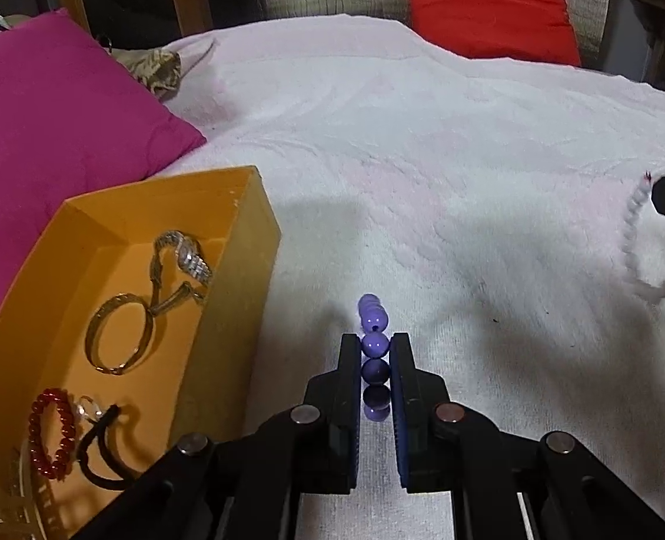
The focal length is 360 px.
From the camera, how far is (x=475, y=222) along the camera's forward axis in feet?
0.827

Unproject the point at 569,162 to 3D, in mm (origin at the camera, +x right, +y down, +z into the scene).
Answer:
(226, -102, 280)

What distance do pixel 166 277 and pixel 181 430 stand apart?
0.502 feet

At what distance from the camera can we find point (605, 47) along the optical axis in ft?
2.345

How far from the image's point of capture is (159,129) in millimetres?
380

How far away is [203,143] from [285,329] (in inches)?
12.65

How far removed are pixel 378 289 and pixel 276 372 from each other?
81mm

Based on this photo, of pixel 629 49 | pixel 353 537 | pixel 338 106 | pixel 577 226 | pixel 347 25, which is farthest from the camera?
pixel 629 49

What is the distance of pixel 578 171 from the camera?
0.268 m

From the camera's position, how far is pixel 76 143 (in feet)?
0.977

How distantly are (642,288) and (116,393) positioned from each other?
367mm

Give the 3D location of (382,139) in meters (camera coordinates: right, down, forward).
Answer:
(0.049, -0.131, 0.343)

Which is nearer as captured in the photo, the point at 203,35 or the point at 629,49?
the point at 203,35

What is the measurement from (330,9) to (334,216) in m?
0.847

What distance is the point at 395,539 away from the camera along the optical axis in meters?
0.130

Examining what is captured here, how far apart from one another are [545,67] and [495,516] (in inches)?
27.12

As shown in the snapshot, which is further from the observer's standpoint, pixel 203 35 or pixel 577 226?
pixel 203 35

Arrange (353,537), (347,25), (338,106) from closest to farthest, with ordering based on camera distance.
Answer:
(353,537)
(338,106)
(347,25)

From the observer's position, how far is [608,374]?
0.159 m

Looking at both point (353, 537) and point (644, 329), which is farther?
point (644, 329)

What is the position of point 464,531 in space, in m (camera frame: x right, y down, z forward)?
(0.022, 0.048, 0.050)

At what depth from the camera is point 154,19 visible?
0.644m

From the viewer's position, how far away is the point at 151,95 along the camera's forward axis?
39.6 cm
